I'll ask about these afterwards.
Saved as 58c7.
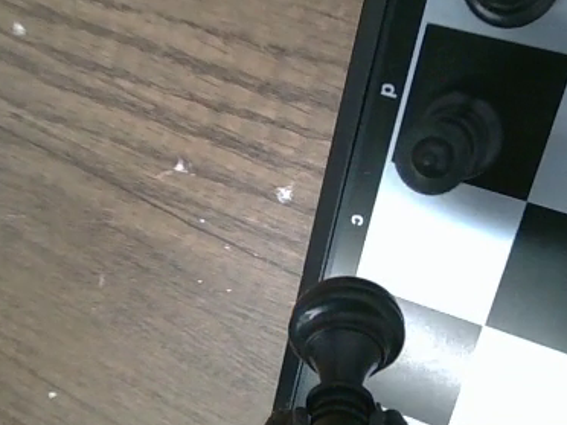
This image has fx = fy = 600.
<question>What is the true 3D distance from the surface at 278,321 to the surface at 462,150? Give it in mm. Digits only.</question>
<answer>100</answer>
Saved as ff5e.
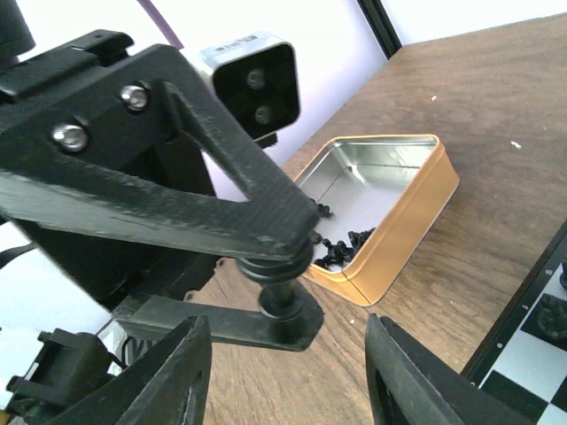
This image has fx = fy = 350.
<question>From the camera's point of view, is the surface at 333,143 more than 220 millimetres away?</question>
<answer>yes</answer>
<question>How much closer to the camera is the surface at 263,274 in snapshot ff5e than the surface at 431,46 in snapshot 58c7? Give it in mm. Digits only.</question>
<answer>46</answer>
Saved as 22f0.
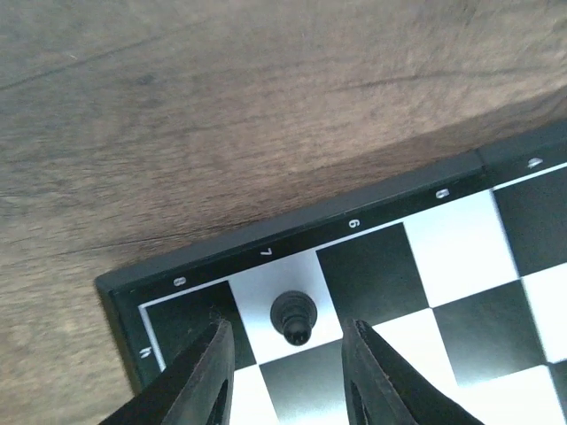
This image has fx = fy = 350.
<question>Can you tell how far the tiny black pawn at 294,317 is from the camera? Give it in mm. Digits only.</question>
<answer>104</answer>
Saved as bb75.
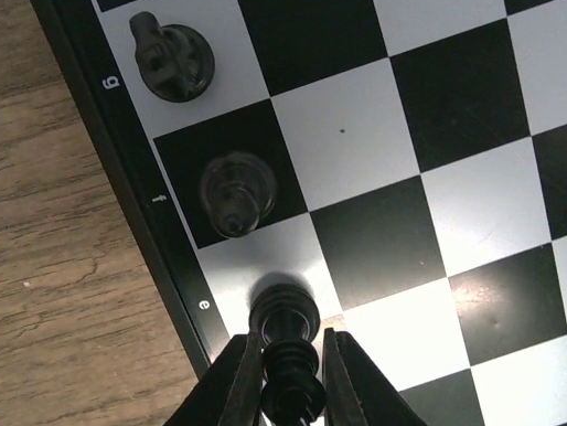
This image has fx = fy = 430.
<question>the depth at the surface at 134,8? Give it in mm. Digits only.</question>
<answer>102</answer>
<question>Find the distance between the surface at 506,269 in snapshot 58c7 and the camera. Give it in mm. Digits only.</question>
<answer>132</answer>
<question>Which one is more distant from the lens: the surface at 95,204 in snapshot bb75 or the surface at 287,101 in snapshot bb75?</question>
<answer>surface at 95,204 in snapshot bb75</answer>
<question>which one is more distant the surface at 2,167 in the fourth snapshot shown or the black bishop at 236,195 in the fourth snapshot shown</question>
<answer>surface at 2,167 in the fourth snapshot shown</answer>
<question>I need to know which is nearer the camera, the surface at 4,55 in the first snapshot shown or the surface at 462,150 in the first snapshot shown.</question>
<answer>surface at 462,150 in the first snapshot shown</answer>
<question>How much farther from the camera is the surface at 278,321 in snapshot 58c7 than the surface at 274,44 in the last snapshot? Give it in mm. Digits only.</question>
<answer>74</answer>
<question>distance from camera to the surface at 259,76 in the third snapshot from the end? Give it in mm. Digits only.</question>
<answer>152</answer>
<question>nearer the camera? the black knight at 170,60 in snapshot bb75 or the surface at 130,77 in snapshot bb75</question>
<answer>black knight at 170,60 in snapshot bb75</answer>
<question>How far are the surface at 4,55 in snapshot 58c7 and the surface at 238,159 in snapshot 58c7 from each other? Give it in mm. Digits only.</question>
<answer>87</answer>
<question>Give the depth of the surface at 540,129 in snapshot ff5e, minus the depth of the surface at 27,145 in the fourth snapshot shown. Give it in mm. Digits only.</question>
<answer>222</answer>
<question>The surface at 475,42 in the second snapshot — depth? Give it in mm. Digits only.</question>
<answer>542</answer>
